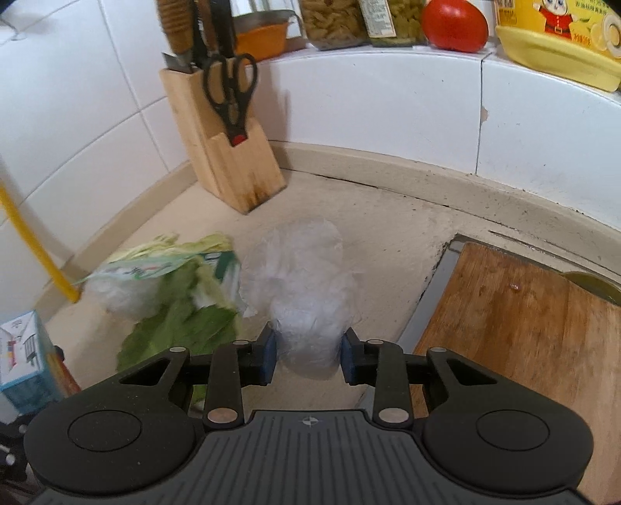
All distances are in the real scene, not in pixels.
From pixel (320,140) to pixel (340,283) it is 12 inches.
Pixel (212,493) and pixel (287,342) sit about 3 inches from each other.
The distance separating pixel (224,94) and pixel (215,263) is roughly 7 inches.
In this image, the depth of pixel (287,342) is roughly 5 inches.
The estimated depth of pixel (340,283) from the camera is 5 inches.
As far as I can tell, pixel (215,263) is 9 inches from the camera.
From the viewpoint of this photo, pixel (320,140) is 15 inches away.
In terms of distance to the camera, between pixel (212,493) and pixel (224,94) the larger belongs to pixel (224,94).
